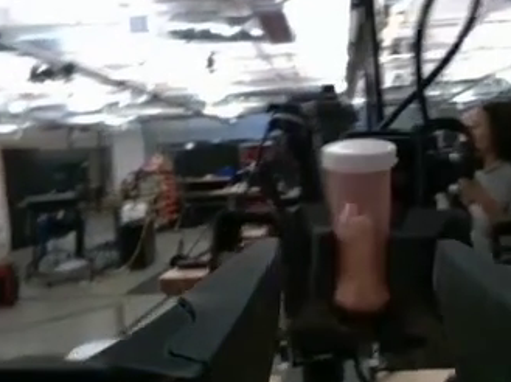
How much farther forward along the tool axis is the pink bottle at pixel (358,275) than the fingertips in cm? Answer in JSON.
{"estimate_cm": 12.5}
